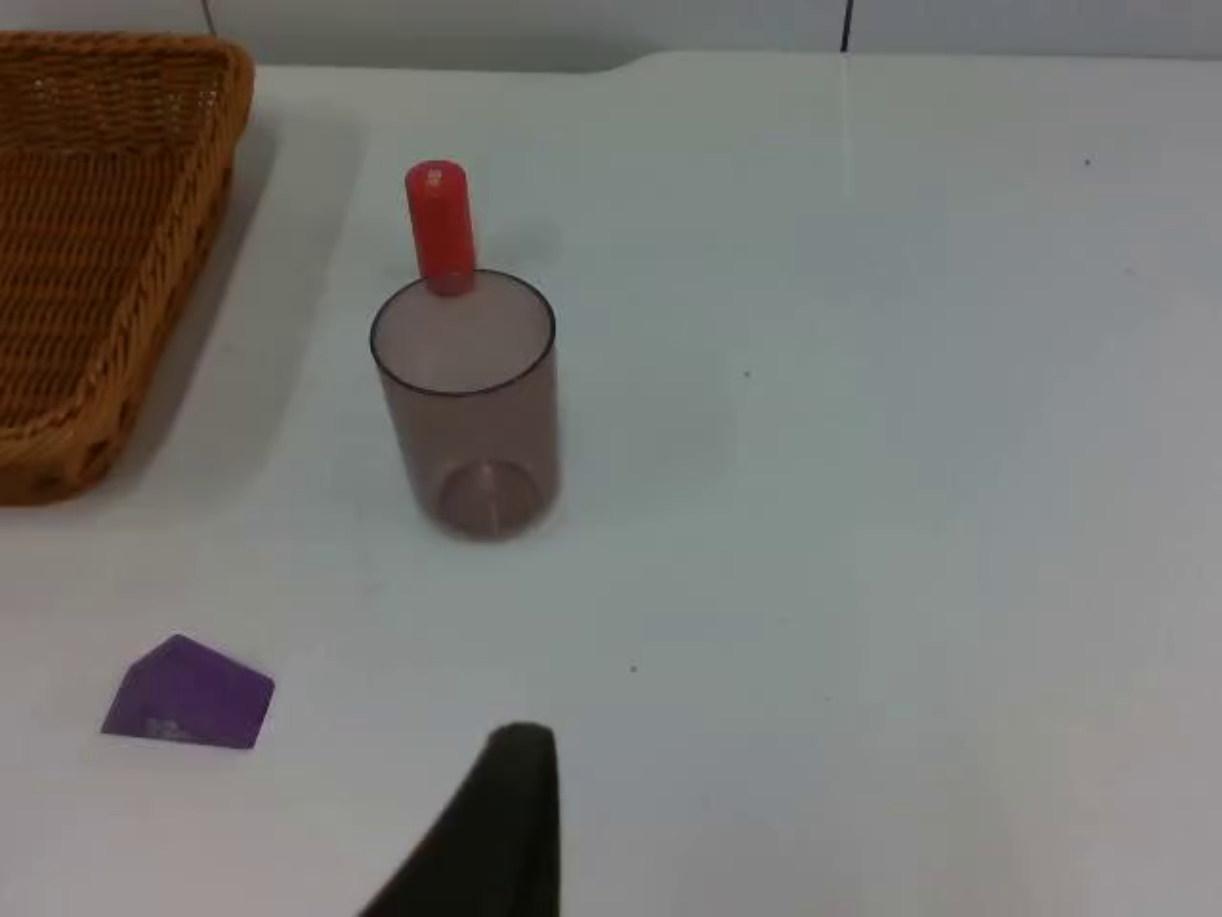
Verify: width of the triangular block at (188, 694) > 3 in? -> no
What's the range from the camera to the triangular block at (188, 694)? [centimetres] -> 44.0 cm
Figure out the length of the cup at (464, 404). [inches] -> 4.0 in
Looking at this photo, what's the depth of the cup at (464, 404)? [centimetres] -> 41.7 cm
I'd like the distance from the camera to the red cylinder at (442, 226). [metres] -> 0.558 m
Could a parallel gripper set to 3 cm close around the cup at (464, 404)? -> no
